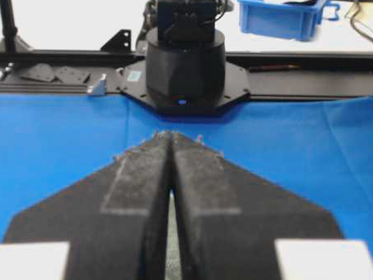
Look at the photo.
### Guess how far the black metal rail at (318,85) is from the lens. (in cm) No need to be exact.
86 centimetres

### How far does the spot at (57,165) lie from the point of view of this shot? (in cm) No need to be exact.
66 centimetres

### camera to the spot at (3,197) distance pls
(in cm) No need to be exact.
60 centimetres

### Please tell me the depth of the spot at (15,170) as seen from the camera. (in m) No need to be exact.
0.64 metres

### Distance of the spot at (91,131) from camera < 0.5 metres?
no

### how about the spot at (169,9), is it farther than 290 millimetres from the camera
yes

